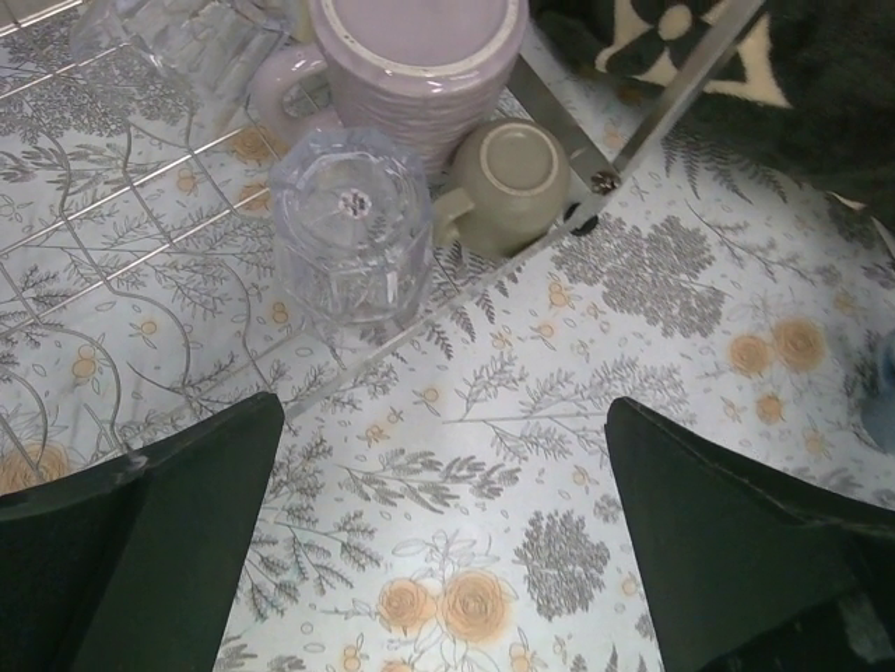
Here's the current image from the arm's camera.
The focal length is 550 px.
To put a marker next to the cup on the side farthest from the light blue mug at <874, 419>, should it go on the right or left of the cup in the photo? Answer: Left
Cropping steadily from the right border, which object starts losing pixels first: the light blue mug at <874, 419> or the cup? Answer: The light blue mug
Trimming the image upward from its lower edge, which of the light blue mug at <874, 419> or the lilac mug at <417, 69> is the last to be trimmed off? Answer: The lilac mug
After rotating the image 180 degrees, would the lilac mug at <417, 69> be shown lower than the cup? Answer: Yes
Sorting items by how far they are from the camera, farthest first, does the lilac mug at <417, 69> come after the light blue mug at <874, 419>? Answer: Yes
